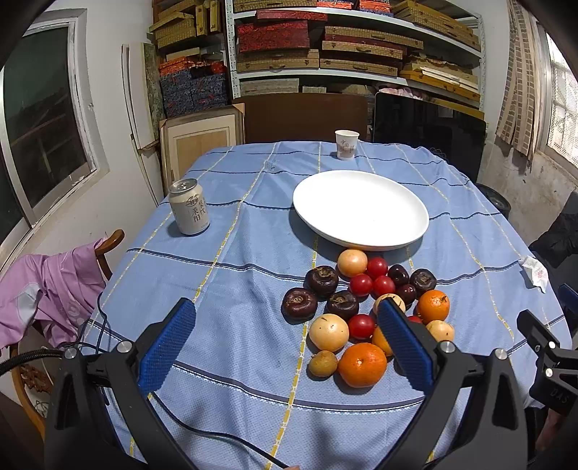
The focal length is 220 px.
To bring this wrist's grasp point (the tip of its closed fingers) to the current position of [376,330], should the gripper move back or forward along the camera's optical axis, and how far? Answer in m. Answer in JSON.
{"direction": "forward", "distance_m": 0.076}

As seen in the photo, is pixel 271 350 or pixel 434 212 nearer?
pixel 271 350

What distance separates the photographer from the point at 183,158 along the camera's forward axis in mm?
1403

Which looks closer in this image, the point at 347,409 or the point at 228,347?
the point at 347,409

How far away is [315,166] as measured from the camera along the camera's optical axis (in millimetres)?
594

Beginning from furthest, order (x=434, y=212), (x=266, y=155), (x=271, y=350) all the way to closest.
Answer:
1. (x=266, y=155)
2. (x=434, y=212)
3. (x=271, y=350)

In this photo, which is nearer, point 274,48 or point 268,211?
point 268,211

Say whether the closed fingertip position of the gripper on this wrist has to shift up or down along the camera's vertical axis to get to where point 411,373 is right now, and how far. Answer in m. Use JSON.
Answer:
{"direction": "down", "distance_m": 0.017}

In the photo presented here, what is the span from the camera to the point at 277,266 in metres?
0.319

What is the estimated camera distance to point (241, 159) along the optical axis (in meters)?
0.654

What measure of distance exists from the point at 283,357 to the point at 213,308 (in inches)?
4.35

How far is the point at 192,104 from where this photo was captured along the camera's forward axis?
132.3 centimetres

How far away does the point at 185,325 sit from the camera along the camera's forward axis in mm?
95

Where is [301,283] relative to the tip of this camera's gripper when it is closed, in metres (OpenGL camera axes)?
(0.022, -0.026, -0.167)

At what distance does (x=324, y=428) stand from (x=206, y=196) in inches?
19.11

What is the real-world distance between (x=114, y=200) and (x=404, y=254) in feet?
4.868

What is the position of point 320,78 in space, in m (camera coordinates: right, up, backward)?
(0.234, 1.071, -1.203)

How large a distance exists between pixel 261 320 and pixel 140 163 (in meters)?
1.532

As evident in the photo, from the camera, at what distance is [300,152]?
67.8 centimetres

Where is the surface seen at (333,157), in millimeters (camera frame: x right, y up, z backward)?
(150, 252, -649)

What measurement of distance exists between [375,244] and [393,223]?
0.120 m

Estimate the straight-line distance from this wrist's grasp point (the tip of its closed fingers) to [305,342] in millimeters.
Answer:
132

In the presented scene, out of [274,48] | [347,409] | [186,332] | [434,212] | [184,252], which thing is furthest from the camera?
[274,48]

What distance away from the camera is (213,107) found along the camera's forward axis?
4.320 ft

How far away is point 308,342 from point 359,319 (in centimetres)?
6.2

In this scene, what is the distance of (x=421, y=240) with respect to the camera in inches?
13.72

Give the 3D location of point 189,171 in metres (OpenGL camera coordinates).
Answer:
(-0.286, 0.201, -0.599)
